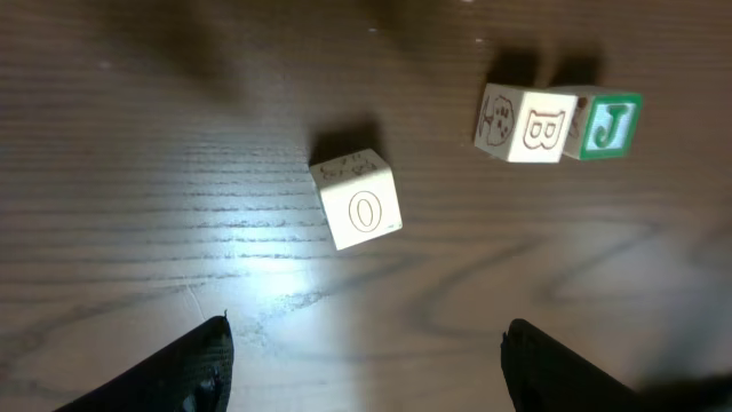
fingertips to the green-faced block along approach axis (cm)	9.8
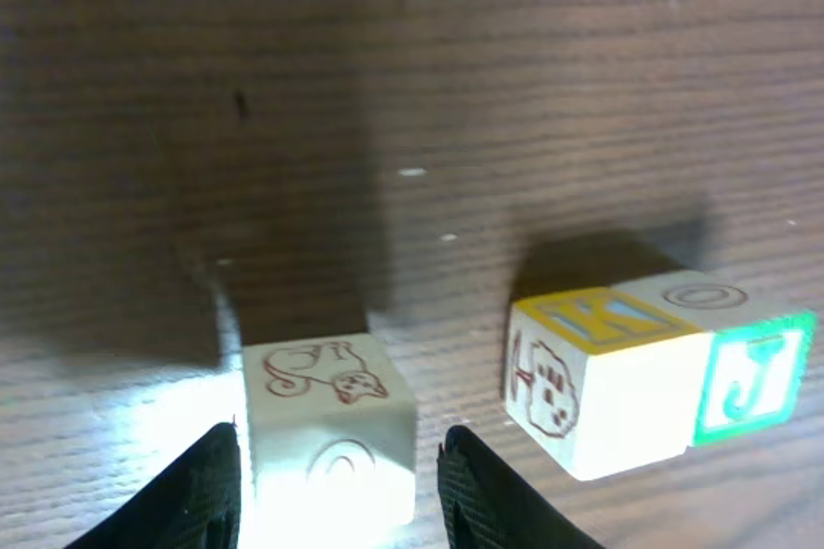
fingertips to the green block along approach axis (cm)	1.6
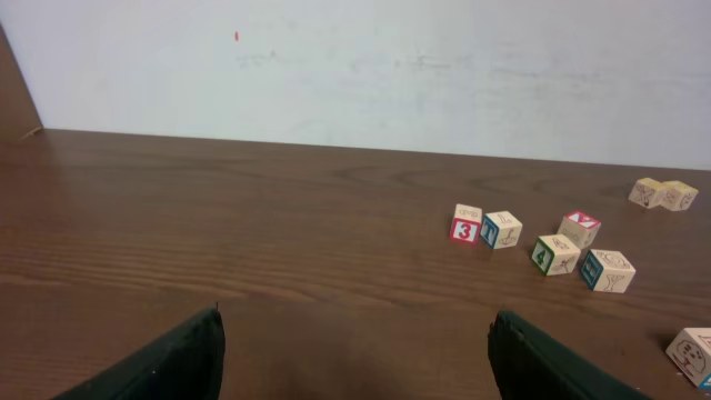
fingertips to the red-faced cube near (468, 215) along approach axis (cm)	28.4
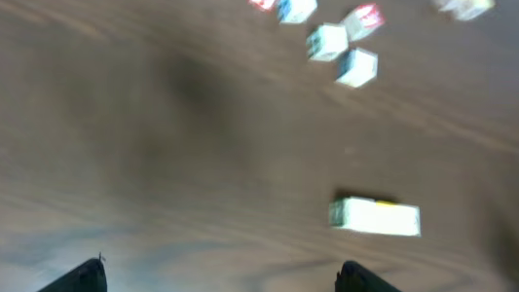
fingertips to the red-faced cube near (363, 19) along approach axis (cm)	35.7
